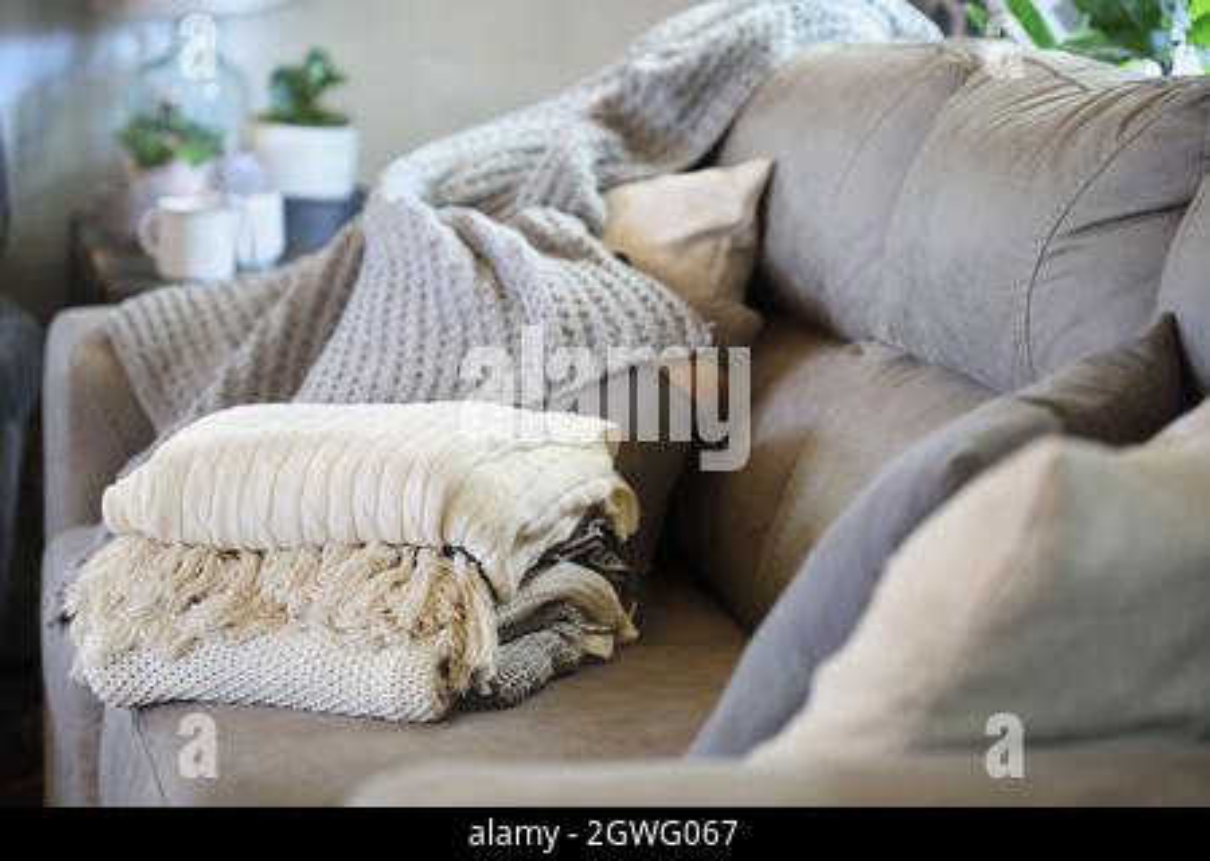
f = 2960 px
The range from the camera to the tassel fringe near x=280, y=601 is 2.59 meters.
